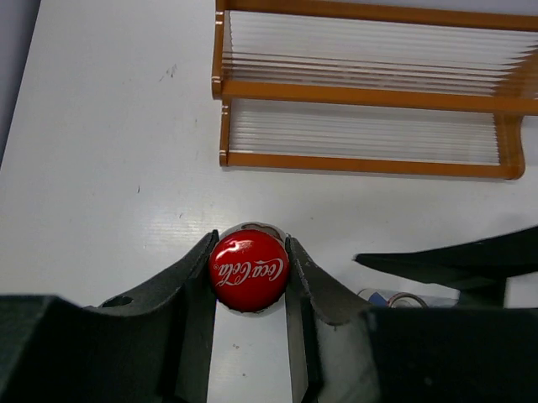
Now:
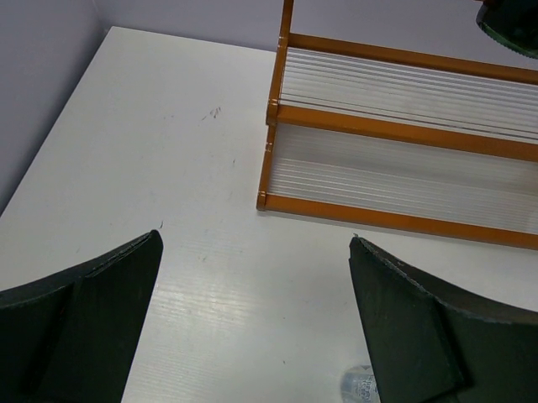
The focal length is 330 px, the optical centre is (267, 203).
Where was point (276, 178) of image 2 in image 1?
[235, 136]
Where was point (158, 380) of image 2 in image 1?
hidden
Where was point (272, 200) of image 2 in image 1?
[234, 157]
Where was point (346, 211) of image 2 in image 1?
[299, 159]
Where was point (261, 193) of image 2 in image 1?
[222, 152]
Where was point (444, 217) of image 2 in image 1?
[388, 153]
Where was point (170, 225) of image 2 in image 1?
[146, 188]
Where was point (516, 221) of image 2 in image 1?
[451, 150]
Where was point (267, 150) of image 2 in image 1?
[224, 113]
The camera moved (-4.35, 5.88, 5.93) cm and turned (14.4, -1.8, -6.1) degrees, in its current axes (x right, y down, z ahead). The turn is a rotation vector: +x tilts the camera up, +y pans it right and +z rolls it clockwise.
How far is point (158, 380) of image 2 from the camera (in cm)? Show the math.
Same point in image 1: hidden, so can't triangulate
Depth by eye ≈ 37.5 cm
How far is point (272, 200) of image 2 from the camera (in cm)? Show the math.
Same point in image 1: (234, 157)
Lens distortion: small
Corrected for the turn = (234, 157) rotated by (-14.4, 1.8, 6.1) degrees = (245, 238)
Disparity in y = 238 − 200 = 38 px
Pixels from centre = 238 − 203 = 35 px
Depth = (focal length × move down − pixels from centre × move ahead) ÷ disparity = (330 × 5.88 − 35 × 5.93) ÷ 38 = (1940.4 − 207.55) ÷ 38 = 1732.85 ÷ 38 = 45.6 cm
